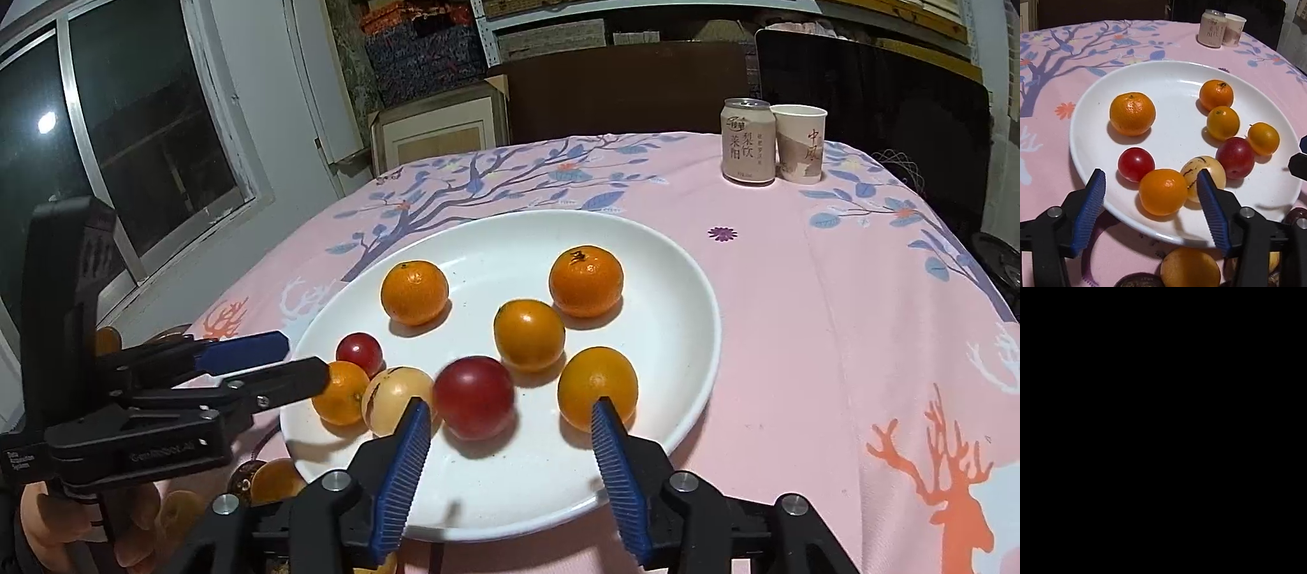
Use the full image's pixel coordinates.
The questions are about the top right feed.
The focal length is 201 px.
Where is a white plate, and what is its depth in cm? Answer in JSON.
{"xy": [1176, 82], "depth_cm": 29.1}
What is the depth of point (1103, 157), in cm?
18.9
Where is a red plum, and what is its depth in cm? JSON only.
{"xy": [1235, 158], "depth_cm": 16.9}
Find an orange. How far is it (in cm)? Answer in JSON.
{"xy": [1163, 191], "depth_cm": 13.8}
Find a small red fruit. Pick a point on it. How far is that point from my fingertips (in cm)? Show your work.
Where the fingertips would meet: pixel (1150, 176), depth ≈ 13.1 cm
Small red fruit: pixel (1136, 164), depth ≈ 15.9 cm
Ahead = object depth - fingertip depth = 15.9 - 13.1 = 2.8 cm
Right of the fingertips ≈ -1.1 cm
Down from the fingertips ≈ -0.2 cm
Total distance = sqrt(ahead^2 + right^2 + down^2) = sqrt(2.8^2 + (-1.1)^2 + (-0.2)^2) = 3.0 cm
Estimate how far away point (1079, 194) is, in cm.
9.2
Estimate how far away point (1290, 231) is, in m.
0.061
